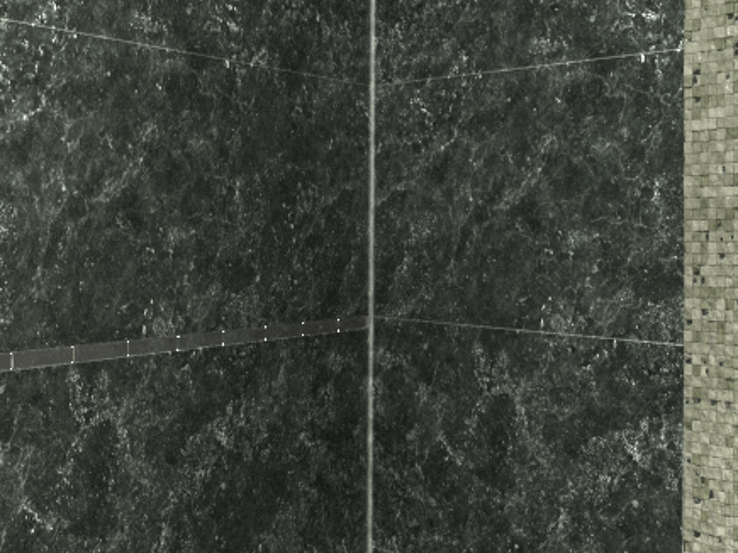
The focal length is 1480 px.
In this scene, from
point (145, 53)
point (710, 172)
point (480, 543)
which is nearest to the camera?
point (710, 172)

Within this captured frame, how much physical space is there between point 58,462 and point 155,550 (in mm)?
335

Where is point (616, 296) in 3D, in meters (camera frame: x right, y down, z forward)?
(0.48, 0.04, 2.85)

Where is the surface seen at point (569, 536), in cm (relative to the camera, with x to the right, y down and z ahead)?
(41, 53, 298)

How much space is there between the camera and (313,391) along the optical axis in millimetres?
3351

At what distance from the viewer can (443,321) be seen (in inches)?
131

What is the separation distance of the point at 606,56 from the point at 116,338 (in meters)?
1.07

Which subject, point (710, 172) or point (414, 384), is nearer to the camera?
point (710, 172)

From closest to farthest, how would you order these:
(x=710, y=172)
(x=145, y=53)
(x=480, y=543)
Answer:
(x=710, y=172)
(x=145, y=53)
(x=480, y=543)

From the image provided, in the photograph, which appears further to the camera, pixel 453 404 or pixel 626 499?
pixel 453 404

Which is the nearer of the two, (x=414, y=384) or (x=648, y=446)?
(x=648, y=446)

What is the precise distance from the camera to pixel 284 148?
3229 mm

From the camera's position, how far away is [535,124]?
10.0ft

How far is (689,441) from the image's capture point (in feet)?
8.83

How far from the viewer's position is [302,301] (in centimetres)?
331

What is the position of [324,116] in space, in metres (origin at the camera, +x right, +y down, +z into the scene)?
(-0.09, -0.36, 3.37)

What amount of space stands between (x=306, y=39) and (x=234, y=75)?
0.29 m

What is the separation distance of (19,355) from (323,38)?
1.15 metres

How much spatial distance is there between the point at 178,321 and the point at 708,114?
1087mm

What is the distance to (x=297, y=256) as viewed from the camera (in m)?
3.29

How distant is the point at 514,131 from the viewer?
10.2 ft

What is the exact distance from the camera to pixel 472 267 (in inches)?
127

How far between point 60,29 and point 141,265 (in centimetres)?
47
